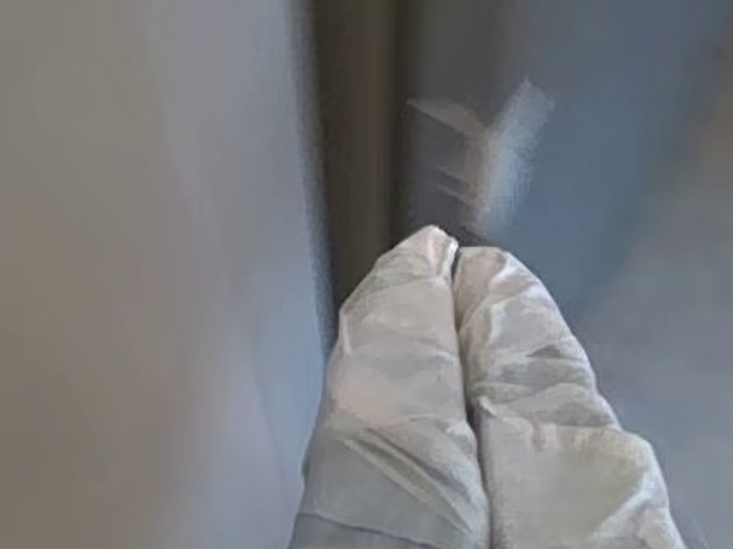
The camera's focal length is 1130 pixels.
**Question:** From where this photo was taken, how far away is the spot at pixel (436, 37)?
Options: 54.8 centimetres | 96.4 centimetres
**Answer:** 54.8 centimetres

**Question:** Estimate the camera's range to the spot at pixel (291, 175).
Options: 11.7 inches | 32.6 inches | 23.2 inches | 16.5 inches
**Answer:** 23.2 inches

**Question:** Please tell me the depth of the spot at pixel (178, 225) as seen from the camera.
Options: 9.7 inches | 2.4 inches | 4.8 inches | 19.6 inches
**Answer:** 19.6 inches

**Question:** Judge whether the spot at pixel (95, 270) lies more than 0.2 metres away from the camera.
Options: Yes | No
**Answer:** Yes

